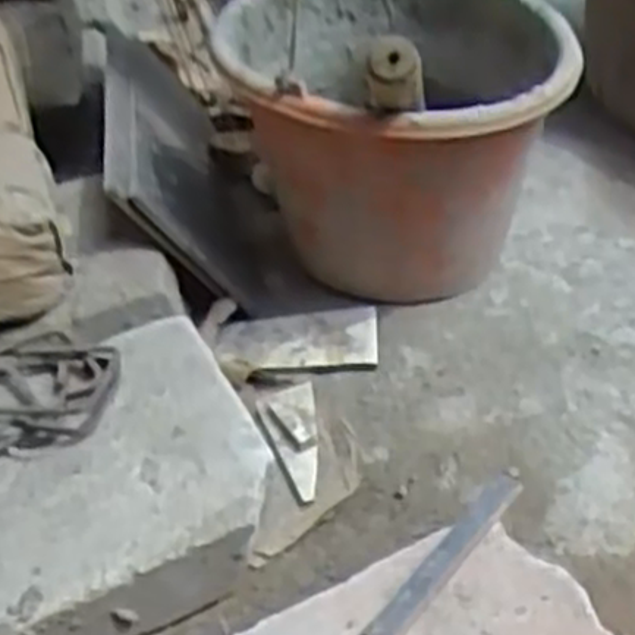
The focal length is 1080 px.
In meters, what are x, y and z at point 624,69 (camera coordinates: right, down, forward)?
(0.312, -0.252, 1.096)

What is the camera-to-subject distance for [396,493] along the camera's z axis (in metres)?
0.759

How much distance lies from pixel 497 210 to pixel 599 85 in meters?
0.387

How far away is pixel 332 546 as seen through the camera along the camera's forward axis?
29.07 inches

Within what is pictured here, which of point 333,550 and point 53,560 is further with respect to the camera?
point 333,550

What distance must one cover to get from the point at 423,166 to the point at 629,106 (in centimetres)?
45.0

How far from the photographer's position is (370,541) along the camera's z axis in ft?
2.419

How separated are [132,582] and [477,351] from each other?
336mm

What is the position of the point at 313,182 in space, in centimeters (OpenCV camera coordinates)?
(-0.1, -10.1, 84.2)

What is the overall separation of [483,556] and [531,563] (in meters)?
0.030

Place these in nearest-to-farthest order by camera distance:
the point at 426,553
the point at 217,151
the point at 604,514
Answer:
the point at 426,553 < the point at 604,514 < the point at 217,151

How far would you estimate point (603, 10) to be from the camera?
1056mm

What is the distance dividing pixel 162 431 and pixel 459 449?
21.3cm

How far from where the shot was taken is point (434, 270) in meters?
0.908

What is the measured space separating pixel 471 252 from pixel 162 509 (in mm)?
341

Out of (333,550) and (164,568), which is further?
(333,550)

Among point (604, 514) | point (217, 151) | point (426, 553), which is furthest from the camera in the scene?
point (217, 151)

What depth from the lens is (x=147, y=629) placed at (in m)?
0.698

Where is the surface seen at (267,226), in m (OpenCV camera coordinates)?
(-0.044, -0.083, 1.035)

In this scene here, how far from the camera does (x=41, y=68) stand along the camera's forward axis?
3.553 ft

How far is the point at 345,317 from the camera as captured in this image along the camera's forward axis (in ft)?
2.892

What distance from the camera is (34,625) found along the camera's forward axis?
25.41 inches

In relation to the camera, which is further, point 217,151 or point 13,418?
point 217,151
